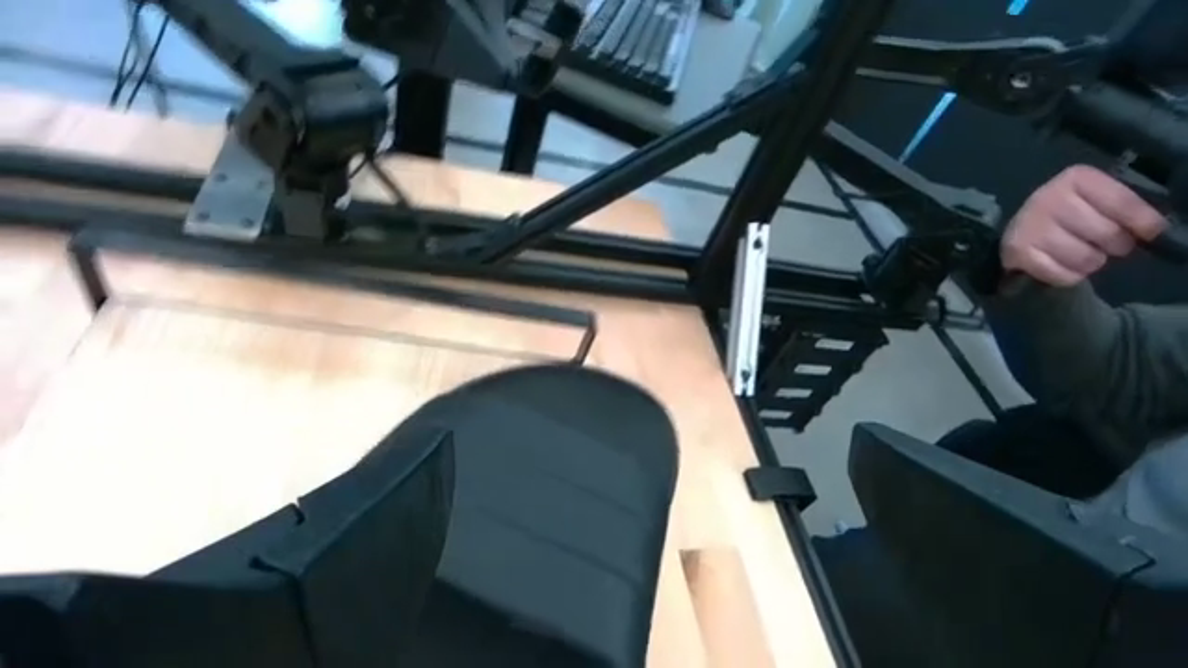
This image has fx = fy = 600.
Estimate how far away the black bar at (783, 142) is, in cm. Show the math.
Real size ~ 4.6 cm
Edge pixels: (763, 131), (809, 157)
Size in pixels = sqrt((809 - 763)**2 + (157 - 131)**2) = 53 px
Distance from the camera = focal length * real size / size in pixels = 600 * 4.6 / 53 = 52.1 cm
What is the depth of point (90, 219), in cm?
45.1
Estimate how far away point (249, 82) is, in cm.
41.6
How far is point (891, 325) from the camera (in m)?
0.674
